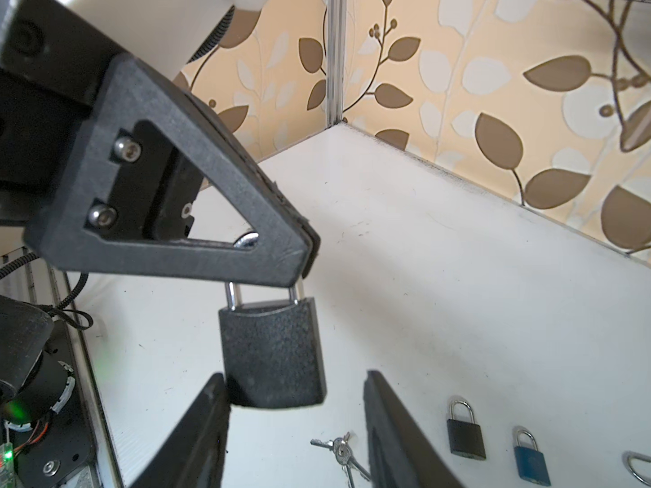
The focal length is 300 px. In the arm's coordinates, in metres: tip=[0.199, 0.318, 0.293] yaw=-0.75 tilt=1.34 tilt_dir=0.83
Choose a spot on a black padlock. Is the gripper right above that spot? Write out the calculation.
Black padlock: at (272, 355)
Where the gripper would land: (294, 388)
Error right in the image ~ -0.006 m
Error up in the image ~ 0.004 m
Image right, in the arm's axes = (cos(yaw), sin(yaw)) = (cos(-0.75), sin(-0.75)) = (0.732, -0.682)
Image up, in the arm's axes = (-sin(yaw), cos(yaw)) = (0.682, 0.732)
Move = error right * image right + error up * image up = -0.006 * (0.732, -0.682) + 0.004 * (0.682, 0.732) = (-0.002, 0.007) m
Target = tip + move = (0.199, 0.318) + (-0.002, 0.007) = (0.197, 0.325) m
Distance to move = sqrt((-0.002)**2 + 0.007**2) = 0.007 m
Lined up (within 0.02 m)? 0.007 < 0.02, so yes
